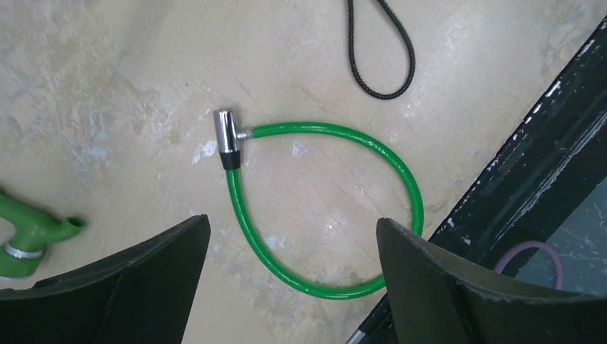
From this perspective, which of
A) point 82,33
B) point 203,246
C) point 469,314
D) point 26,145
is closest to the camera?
point 469,314

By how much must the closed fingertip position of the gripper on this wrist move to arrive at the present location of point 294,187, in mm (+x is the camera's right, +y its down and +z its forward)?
(-7, -11, 178)

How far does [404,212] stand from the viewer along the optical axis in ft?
1.105

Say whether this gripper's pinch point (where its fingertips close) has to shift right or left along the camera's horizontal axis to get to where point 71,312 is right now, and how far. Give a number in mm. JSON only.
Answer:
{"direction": "left", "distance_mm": 40}

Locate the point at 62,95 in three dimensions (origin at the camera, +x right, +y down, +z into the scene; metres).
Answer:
(-0.239, -0.077, 0.295)

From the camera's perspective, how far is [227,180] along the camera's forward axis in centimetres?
31.1

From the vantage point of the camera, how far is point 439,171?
12.86 inches

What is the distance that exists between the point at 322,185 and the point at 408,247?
0.224m

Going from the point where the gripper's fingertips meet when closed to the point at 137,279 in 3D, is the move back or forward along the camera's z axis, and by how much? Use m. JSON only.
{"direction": "back", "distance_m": 0.063}

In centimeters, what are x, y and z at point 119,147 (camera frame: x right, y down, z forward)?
(-19.1, -2.7, 31.0)

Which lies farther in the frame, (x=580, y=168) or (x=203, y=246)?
(x=580, y=168)

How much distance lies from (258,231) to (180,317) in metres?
0.223

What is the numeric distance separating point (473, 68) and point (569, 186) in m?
0.169

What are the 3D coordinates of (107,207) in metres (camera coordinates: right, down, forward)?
(-0.214, 0.035, 0.325)

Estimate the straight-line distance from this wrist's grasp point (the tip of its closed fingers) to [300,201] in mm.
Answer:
182

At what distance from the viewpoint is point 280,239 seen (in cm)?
34.1

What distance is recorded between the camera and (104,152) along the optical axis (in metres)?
0.310

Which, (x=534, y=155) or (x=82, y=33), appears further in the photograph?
(x=534, y=155)

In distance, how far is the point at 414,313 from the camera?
9.7 cm

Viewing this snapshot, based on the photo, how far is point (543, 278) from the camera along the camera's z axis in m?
0.356

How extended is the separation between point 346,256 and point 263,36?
245mm

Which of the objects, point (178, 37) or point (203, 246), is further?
point (178, 37)

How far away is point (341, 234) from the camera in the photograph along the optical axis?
0.341 m

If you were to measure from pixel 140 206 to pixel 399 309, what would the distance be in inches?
11.86

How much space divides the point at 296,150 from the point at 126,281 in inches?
9.64

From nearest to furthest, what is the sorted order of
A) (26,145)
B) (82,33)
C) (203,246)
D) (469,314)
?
1. (469,314)
2. (203,246)
3. (82,33)
4. (26,145)

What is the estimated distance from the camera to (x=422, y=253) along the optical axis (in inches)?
3.83
